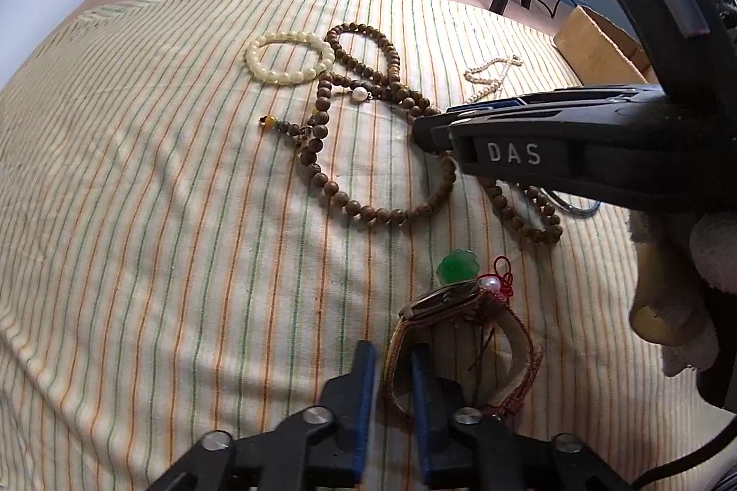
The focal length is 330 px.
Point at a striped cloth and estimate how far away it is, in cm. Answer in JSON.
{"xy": [161, 285], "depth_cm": 11.2}
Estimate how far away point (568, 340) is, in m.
0.144
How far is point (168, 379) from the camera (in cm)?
10.1
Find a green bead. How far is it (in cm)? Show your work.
Location: (461, 266)
Edges: (436, 269), (478, 262)
Size in pixels = sqrt((478 - 436)^2 + (269 - 262)^2) = 43 px
Actual size ≈ 1.9 cm
Depth = focal length * actual size / size in pixels = 330 * 1.9 / 43 = 14.6 cm
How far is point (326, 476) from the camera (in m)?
0.064
